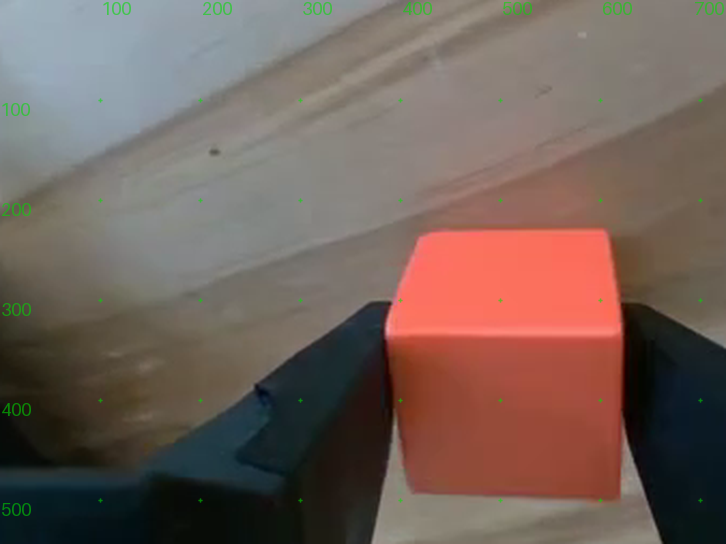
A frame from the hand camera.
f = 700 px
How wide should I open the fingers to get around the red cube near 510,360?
30 mm
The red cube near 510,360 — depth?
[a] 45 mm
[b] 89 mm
[b] 89 mm
